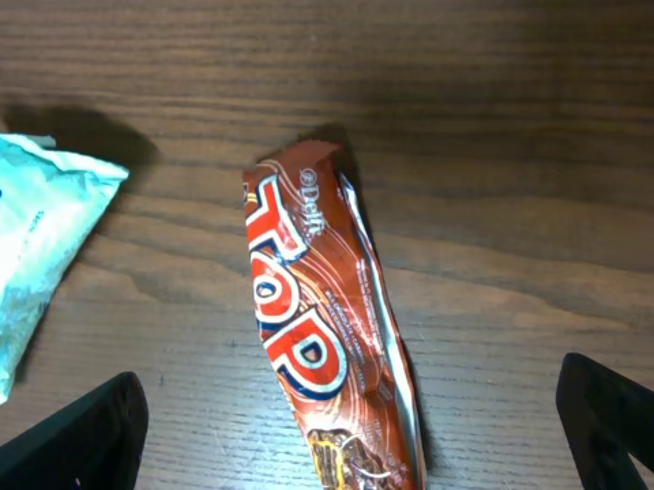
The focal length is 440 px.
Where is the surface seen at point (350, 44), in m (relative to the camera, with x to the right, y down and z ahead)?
(0.010, -0.086, 0.188)

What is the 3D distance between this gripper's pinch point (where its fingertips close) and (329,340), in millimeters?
79

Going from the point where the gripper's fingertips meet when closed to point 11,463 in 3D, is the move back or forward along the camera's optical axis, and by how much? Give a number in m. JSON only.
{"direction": "back", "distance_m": 0.032}

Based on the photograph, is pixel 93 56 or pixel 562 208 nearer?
pixel 562 208

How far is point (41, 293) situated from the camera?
198 millimetres

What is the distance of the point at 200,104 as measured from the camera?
0.199m

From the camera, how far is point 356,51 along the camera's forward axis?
188 mm

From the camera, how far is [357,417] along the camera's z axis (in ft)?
0.536

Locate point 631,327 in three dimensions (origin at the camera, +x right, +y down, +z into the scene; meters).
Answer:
(0.121, 0.033, 0.171)

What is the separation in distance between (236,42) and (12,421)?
0.209 meters

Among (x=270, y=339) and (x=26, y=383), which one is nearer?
(x=270, y=339)

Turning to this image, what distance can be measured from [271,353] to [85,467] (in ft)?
0.337

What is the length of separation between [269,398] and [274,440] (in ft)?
0.062

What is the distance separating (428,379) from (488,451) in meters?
0.038

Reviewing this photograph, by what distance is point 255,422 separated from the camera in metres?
0.197

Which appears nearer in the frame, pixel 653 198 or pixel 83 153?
pixel 653 198

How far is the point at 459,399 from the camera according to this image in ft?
0.599

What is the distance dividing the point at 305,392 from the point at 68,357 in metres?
0.121

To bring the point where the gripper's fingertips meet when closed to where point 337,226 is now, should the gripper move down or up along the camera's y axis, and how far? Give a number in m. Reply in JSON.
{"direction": "up", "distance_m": 0.041}

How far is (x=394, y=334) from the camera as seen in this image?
0.604 feet

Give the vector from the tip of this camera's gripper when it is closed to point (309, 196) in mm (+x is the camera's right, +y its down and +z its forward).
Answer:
(-8, -52, 63)

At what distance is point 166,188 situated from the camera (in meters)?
0.202

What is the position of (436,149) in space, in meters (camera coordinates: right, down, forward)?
(0.046, -0.040, 0.183)

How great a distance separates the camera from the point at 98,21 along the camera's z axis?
207 mm

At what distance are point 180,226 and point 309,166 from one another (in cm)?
7.7
